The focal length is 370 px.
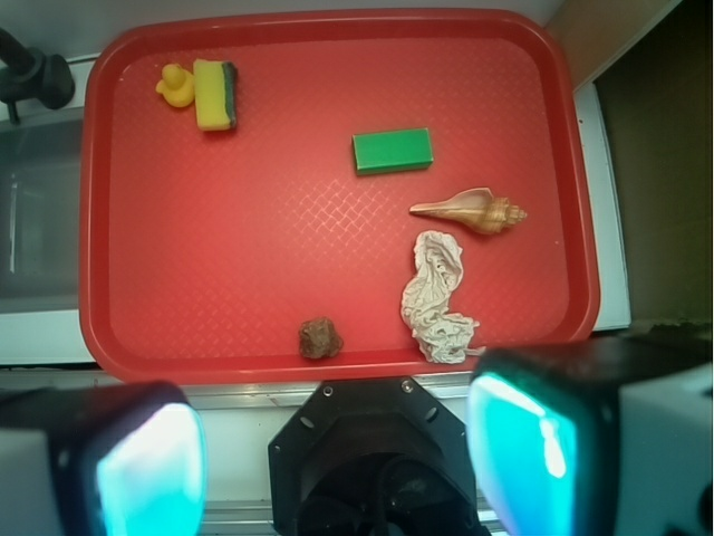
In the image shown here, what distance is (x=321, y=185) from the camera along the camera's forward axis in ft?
1.006

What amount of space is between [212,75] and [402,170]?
172mm

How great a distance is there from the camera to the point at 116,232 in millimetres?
300

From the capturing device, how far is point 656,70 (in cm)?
26.2

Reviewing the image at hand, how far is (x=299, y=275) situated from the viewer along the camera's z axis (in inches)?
11.79

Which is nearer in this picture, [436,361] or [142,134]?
[436,361]

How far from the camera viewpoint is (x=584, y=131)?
32.4cm

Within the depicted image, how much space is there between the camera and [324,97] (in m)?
0.314

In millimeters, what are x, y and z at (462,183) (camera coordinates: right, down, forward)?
(104, -76, 309)

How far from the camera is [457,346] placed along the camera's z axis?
10.13 inches

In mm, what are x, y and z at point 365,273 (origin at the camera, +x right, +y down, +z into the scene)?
(21, 0, 300)

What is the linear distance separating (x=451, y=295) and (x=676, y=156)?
0.207 meters

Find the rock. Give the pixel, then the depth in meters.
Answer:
(319,336), 0.266 meters

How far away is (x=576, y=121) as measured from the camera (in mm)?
306

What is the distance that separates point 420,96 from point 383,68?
4.1 cm

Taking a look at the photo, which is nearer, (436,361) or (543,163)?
(436,361)

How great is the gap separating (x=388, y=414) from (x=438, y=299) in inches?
3.65
